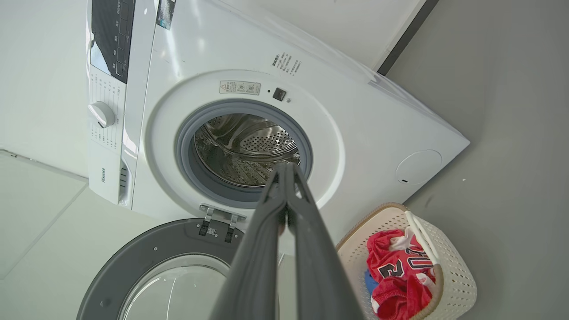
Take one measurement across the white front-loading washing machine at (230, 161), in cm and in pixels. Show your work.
Physical size ≈ 88.8 cm
Endpoints: (88, 157), (440, 168)
Apparent size = √((440 − 88)² + (168 − 157)²) = 352 px
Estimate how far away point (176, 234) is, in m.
0.577
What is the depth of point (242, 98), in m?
0.460
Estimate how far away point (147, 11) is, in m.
0.354
